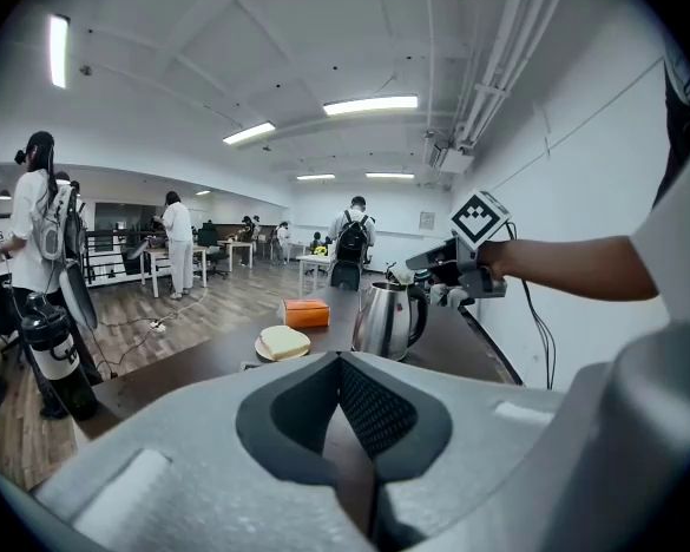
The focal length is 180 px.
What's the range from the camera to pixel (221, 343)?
40 centimeters
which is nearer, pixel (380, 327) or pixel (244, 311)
pixel (380, 327)
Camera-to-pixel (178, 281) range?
199 centimeters
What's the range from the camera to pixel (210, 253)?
296 centimeters
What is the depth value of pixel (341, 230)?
182 centimeters
